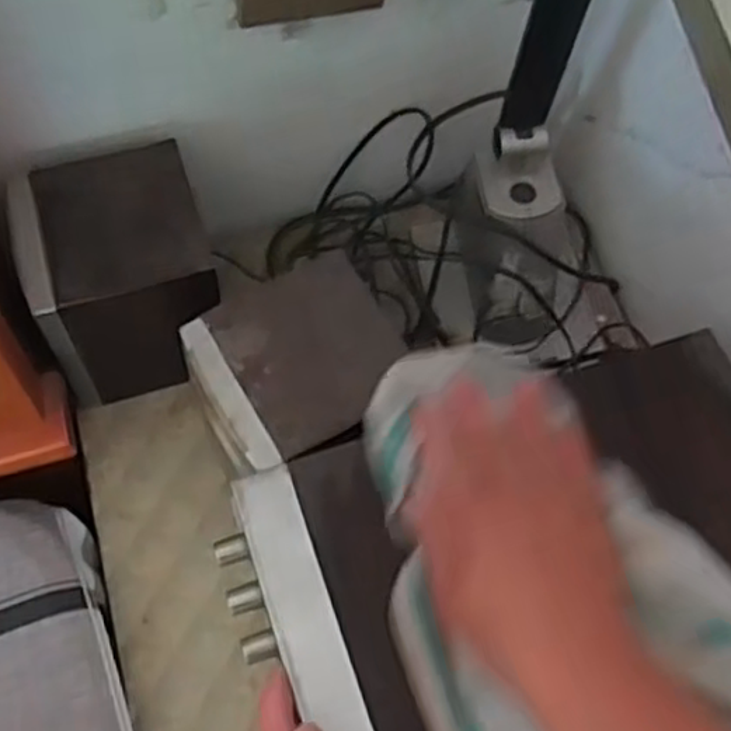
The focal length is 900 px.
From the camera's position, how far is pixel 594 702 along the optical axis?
34.8 cm

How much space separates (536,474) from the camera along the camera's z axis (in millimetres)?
422

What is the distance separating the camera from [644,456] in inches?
18.43

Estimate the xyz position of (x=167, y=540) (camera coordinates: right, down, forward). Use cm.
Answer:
(-12.7, 11.2, 58.0)

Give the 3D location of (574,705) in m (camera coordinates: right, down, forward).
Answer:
(0.078, 0.128, 0.351)

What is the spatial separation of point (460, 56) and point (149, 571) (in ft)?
1.25

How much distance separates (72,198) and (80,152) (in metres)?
0.03

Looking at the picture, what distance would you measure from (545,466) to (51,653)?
0.29m

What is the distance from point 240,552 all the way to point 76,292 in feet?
0.57

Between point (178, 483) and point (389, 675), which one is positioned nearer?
point (389, 675)

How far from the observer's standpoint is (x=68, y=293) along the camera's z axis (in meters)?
0.49

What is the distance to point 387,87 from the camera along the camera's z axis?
0.58 metres

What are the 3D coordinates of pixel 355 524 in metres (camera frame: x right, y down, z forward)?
(-0.005, 0.076, 0.441)

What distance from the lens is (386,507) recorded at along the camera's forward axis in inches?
17.35

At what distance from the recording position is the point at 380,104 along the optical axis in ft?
1.94

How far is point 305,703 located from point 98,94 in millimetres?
348

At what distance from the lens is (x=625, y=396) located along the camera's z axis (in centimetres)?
47.5

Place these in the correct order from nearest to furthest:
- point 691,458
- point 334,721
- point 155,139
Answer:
point 334,721 < point 691,458 < point 155,139

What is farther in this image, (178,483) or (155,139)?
(178,483)

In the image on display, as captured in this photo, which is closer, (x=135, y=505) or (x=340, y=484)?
(x=340, y=484)

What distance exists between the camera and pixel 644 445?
47.0 cm

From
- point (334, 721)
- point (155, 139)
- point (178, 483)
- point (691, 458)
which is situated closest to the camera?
point (334, 721)

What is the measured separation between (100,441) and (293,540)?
227mm
